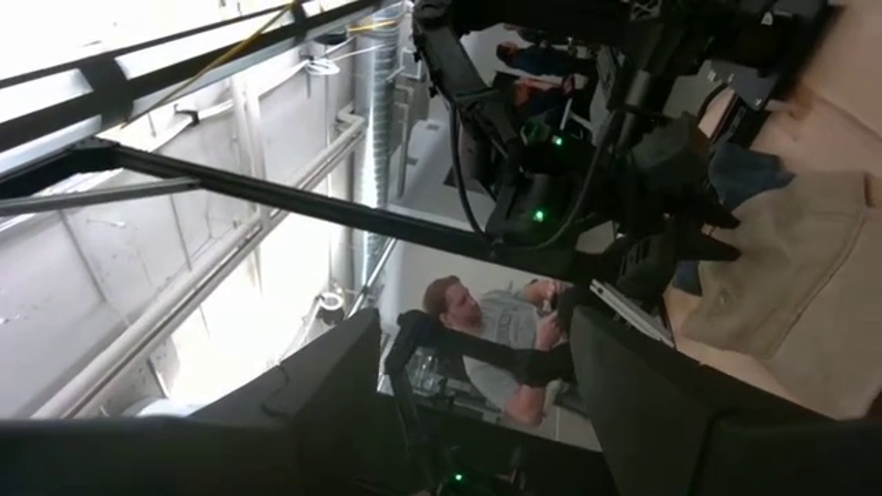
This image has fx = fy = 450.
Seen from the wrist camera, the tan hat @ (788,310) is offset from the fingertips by 26.4 centimeters right.
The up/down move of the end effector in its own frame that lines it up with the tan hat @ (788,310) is 10.9 centimeters down.
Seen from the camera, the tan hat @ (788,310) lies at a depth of 34.6 centimeters.
